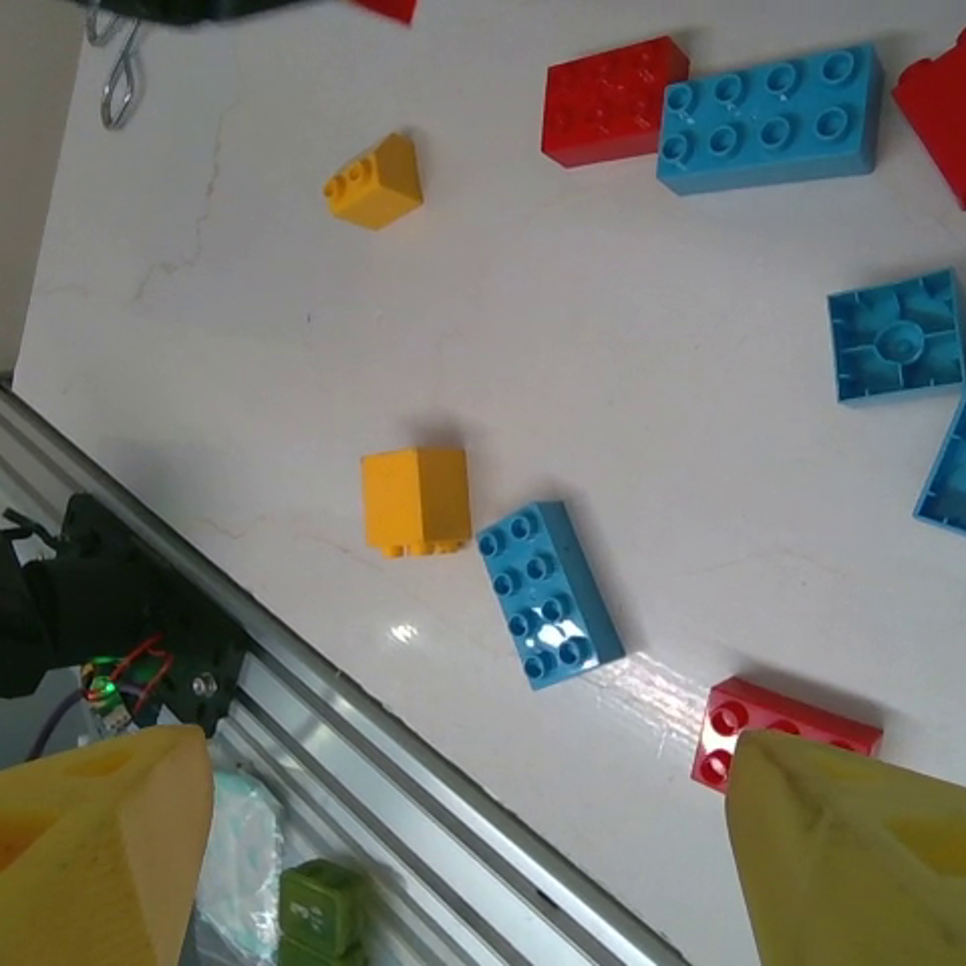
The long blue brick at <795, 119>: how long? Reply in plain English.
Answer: Estimated 2.5 inches.
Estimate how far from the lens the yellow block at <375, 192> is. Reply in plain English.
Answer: 13.2 inches from the camera.
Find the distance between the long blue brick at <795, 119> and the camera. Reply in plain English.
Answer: About 9.3 inches from the camera.
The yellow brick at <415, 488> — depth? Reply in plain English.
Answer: Roughly 12.3 inches.
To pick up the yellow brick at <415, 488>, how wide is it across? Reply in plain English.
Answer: I'd say 1.7 inches.
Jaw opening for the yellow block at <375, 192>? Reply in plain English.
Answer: Something like 1.6 inches.
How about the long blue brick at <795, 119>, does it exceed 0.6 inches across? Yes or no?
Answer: yes
